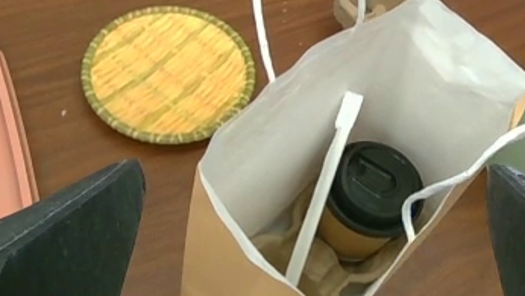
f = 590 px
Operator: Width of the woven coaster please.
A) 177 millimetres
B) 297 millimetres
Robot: A)
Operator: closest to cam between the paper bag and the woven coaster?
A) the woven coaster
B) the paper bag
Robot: B)
